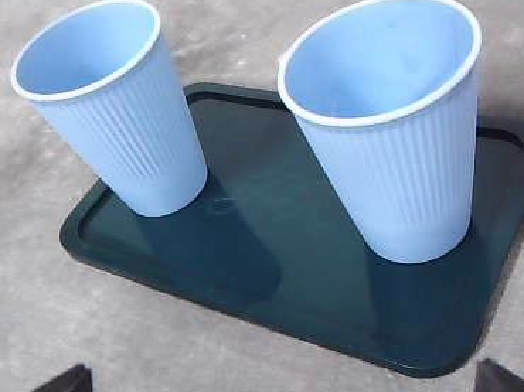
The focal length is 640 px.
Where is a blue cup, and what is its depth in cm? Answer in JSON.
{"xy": [128, 98], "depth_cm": 32.6}
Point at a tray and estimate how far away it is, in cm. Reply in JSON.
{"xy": [266, 249], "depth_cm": 36.0}
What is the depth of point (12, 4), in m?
0.676
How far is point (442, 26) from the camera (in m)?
0.279
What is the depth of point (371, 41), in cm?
30.2
